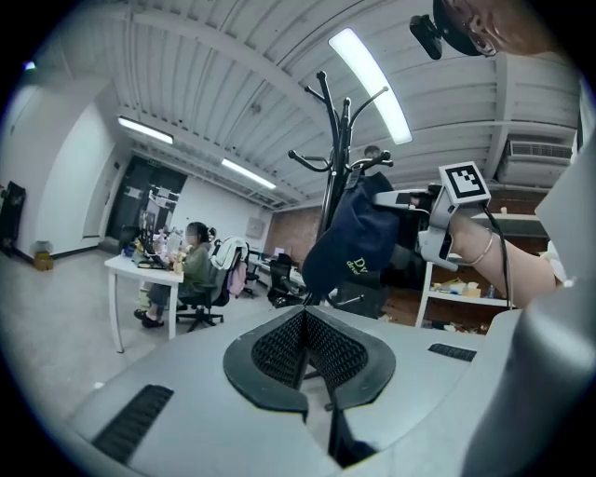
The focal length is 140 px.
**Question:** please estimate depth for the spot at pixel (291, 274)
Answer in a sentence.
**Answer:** I'd say 2.70 m.

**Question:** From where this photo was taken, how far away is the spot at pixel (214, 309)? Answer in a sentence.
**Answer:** I'd estimate 1.88 m.

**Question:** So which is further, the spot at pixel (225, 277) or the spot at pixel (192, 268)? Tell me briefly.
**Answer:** The spot at pixel (225, 277), I'd say.

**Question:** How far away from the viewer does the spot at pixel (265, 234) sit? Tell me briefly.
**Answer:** Around 4.91 m.

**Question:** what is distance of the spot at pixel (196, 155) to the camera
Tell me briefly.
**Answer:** Around 2.65 m.

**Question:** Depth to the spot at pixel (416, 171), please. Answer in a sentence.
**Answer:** The depth is 1.87 m.

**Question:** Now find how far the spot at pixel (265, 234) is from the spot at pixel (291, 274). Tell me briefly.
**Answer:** Around 2.59 m.

